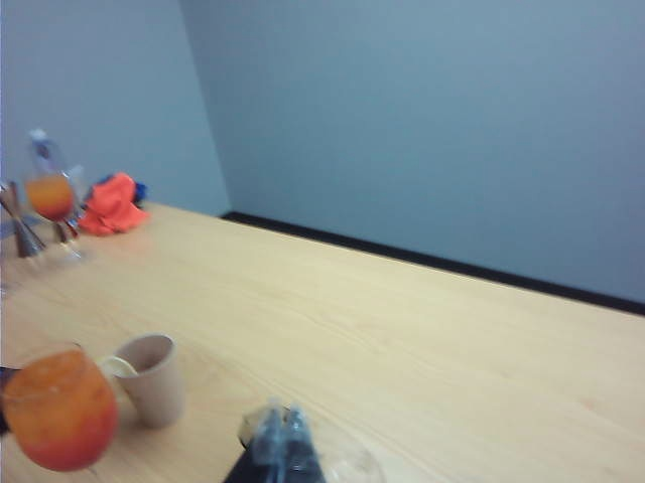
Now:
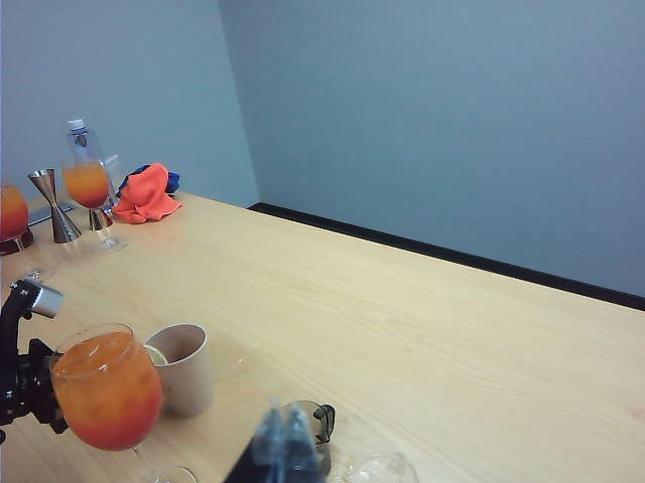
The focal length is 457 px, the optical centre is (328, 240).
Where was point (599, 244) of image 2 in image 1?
[559, 244]
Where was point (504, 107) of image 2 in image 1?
[466, 114]
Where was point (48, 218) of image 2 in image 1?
[12, 233]
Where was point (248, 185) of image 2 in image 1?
[218, 194]
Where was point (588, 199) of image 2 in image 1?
[547, 201]
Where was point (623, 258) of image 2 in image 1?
[582, 256]
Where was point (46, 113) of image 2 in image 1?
[8, 124]
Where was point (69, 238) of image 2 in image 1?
[33, 253]
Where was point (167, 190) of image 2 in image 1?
[135, 201]
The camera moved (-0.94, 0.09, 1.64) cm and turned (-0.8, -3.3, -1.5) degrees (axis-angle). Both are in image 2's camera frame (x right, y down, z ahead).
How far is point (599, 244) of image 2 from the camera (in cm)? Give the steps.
Same point in image 1: (559, 244)
Lens distortion: small
Corrected for the turn = (559, 244) rotated by (0.8, 3.3, 1.5) degrees = (593, 244)
Parallax in x = 593 - 599 = -6 px, too small to triangulate
Depth by eye ≈ 161.5 cm
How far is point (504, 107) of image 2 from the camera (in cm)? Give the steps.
Same point in image 1: (466, 114)
Lens distortion: small
Corrected for the turn = (466, 114) rotated by (0.8, 3.3, 1.5) degrees = (499, 109)
Parallax in x = 499 - 504 = -5 px, too small to triangulate
Depth by eye ≈ 159.2 cm
